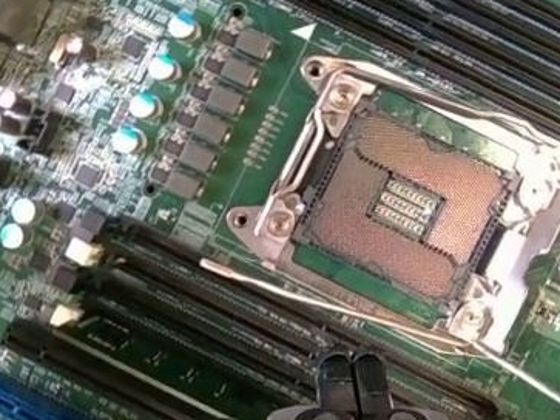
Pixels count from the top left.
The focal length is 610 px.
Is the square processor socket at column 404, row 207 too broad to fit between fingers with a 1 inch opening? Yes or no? yes
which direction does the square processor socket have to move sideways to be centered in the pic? left
